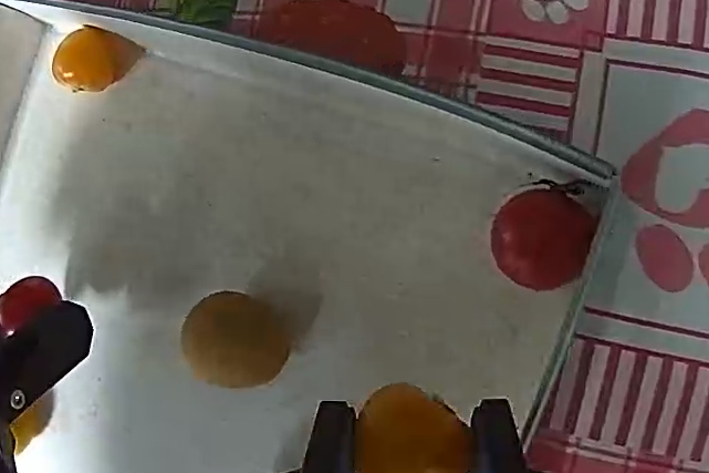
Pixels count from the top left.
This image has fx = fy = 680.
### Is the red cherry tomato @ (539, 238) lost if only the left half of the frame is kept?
yes

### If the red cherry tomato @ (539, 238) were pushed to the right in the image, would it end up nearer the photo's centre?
no

